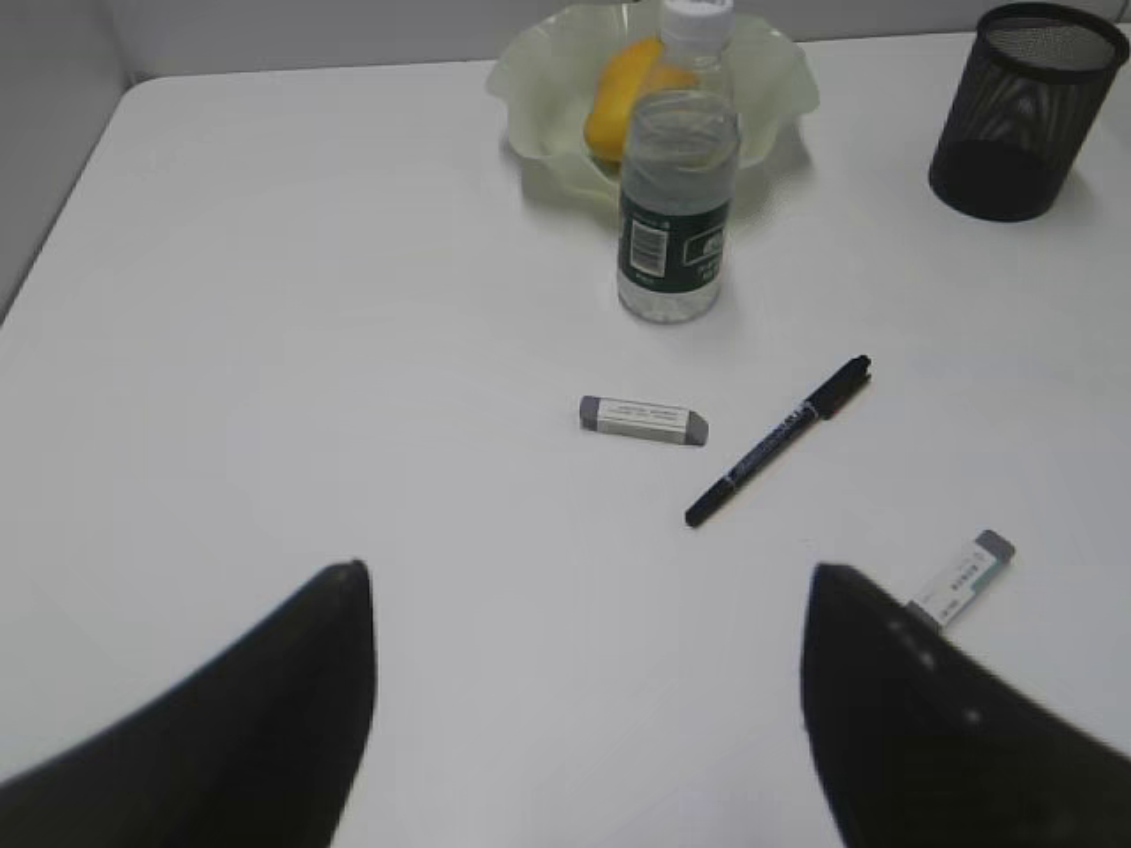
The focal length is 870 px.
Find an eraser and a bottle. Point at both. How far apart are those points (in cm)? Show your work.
Eraser: pixel (677, 424), depth ≈ 43.4 cm
Bottle: pixel (681, 149), depth ≈ 41.1 cm
Offset in the image plane ≈ 13.1 cm
Depth offset = 43.4 - 41.1 = 2.3 cm
Distance = √(offset in the image plane² + depth offset²) = √(13.1² + 2.3²) = 13.3 cm
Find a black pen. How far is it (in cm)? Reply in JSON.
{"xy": [822, 405], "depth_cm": 44.2}
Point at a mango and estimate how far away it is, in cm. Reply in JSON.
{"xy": [626, 71], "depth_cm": 57.2}
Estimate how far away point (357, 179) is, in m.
0.591
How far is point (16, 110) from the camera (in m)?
0.528
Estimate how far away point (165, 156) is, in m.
0.614
